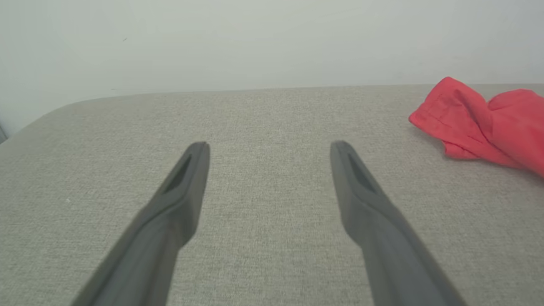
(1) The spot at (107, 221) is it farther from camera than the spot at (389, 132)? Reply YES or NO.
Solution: NO
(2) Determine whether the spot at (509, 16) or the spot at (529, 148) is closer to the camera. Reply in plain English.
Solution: Should be the spot at (529, 148).
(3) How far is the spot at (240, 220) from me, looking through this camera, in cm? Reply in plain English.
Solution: Roughly 24.9cm from the viewpoint.
